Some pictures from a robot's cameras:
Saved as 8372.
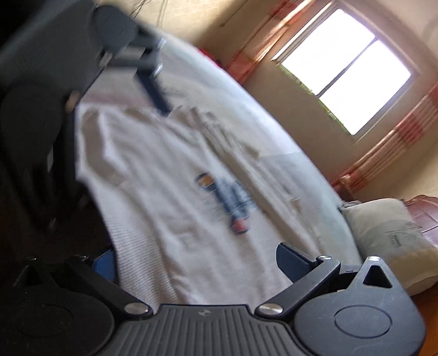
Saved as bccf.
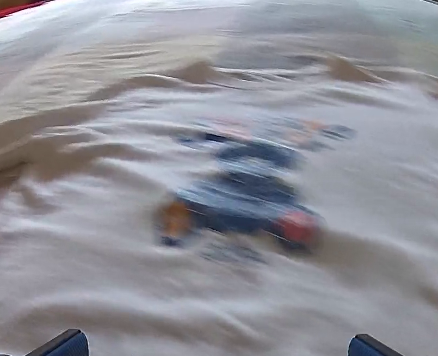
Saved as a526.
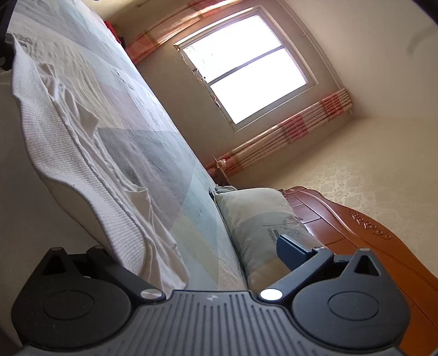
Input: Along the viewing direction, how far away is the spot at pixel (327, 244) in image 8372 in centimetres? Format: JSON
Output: {"estimate_cm": 55.2}
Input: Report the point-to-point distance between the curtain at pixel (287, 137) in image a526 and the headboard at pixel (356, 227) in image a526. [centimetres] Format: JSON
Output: {"estimate_cm": 167.7}
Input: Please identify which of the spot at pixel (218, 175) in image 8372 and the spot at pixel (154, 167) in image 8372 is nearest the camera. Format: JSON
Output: {"estimate": "spot at pixel (154, 167) in image 8372"}
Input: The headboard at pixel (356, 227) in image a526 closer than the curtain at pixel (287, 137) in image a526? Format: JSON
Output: {"estimate": true}
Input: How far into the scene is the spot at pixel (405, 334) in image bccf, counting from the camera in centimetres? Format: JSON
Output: {"estimate_cm": 18.1}
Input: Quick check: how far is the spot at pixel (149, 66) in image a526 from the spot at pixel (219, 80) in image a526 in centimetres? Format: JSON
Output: {"estimate_cm": 90.3}
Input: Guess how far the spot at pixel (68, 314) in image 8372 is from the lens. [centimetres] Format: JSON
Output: {"estimate_cm": 4.4}
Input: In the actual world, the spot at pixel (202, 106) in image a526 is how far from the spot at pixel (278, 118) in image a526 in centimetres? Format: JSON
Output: {"estimate_cm": 95.5}
